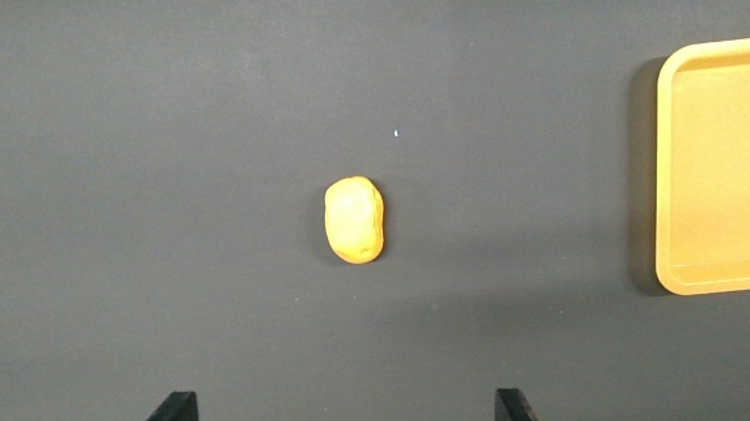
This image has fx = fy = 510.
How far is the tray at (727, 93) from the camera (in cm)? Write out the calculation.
Real size ≈ 25.9 cm
Edge pixels: (725, 42), (725, 290)
Size in pixels = 290 − 42 = 248 px
Distance = focal length × real size / size in pixels = 510 × 25.9 / 248 = 53.3 cm
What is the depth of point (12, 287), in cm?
59.1
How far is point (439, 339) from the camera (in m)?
0.597
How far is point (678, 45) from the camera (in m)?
0.524
